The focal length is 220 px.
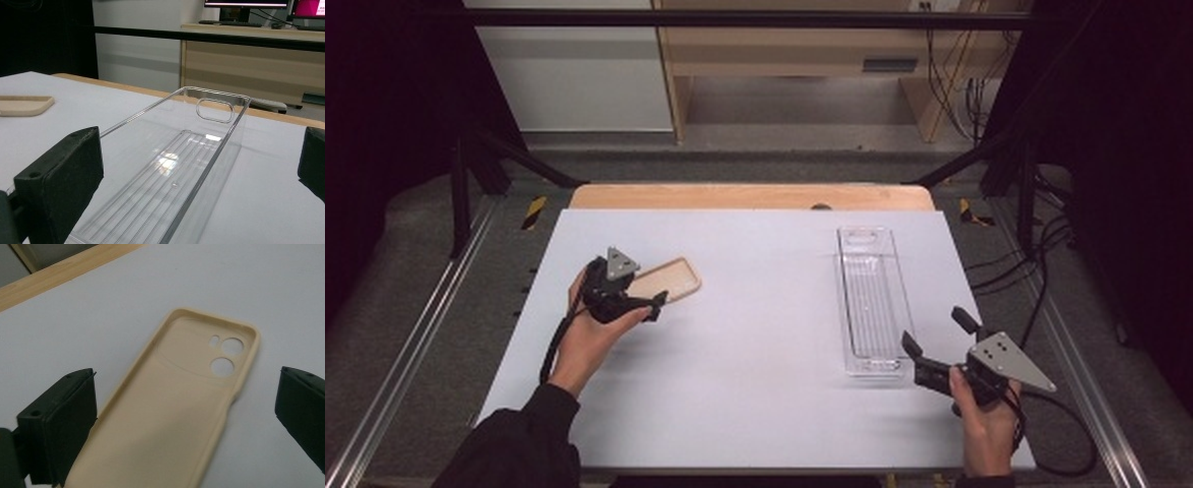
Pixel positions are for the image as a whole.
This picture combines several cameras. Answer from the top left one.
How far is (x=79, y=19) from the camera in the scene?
1515mm

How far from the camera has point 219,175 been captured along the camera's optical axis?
7.67 inches

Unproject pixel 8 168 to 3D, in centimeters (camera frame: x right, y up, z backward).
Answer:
(-17.8, -5.4, -27.0)

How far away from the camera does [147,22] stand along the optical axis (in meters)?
1.519

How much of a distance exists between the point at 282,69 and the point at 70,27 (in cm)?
136.9

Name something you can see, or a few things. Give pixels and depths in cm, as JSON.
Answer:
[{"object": "phone case", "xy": [6, 105], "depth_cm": 45.0}]

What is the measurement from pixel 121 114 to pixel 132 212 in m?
0.236

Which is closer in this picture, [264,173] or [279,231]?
[279,231]

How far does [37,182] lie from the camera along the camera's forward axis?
2.33 inches

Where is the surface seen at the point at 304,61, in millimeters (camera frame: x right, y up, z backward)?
(799, 341, -1173)

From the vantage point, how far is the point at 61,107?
44.2 centimetres

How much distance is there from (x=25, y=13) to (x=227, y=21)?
128.2 centimetres

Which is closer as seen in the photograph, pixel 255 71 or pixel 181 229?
pixel 181 229

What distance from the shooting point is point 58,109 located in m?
0.435

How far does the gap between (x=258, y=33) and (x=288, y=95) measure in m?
0.412

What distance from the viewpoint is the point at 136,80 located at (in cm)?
178.3

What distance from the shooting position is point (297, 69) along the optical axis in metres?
1.208
